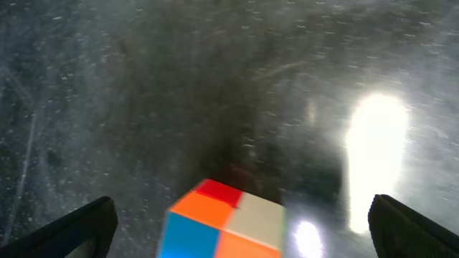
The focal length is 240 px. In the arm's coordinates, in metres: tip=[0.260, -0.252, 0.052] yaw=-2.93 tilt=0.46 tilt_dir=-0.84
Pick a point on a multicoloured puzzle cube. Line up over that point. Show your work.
Multicoloured puzzle cube: pixel (225, 223)
Spot straight below the gripper: (248, 180)
Error right in the image ≈ -0.004 m
Error up in the image ≈ -0.008 m
Image right, in the arm's axes = (cos(yaw), sin(yaw)) = (cos(-2.93), sin(-2.93)) = (-0.978, -0.210)
Image up, in the arm's axes = (-sin(yaw), cos(yaw)) = (0.210, -0.978)
Move = error right * image right + error up * image up = -0.004 * (-0.978, -0.210) + (-0.008) * (0.210, -0.978) = (0.002, 0.009) m
Target = tip + move = (0.260, -0.252) + (0.002, 0.009) = (0.262, -0.243) m
Distance to move = sqrt(0.002^2 + 0.009^2) = 0.009 m
Already lined up (within 0.02 m)? 0.009 < 0.02, so yes
